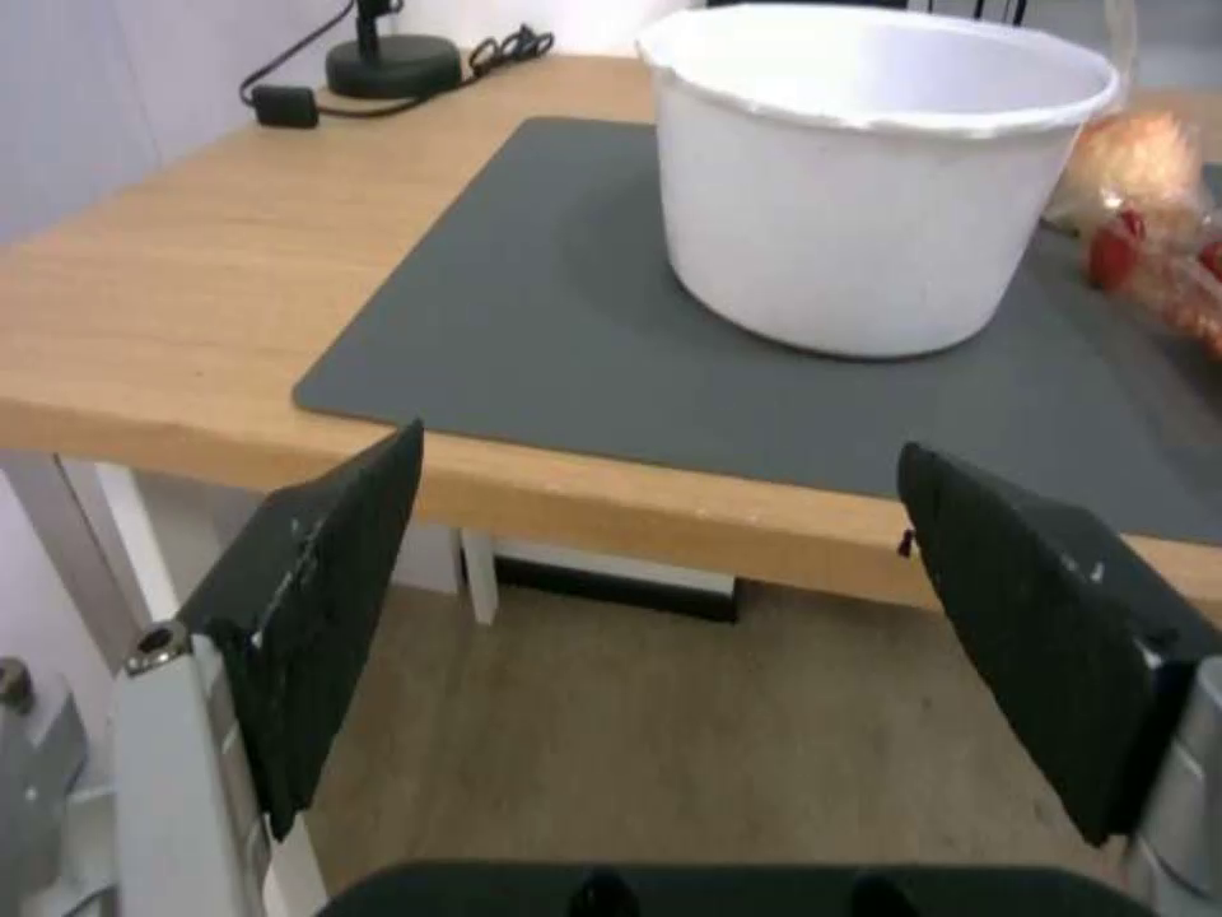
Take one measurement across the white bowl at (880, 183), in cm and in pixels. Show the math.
True span ≈ 18.2 cm
Endpoints: (659, 164), (1047, 198)
Span in pixels = √((1047 - 659)² + (198 - 164)²) = 389 px
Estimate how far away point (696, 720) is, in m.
1.068
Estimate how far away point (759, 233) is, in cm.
28.8
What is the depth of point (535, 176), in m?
0.489
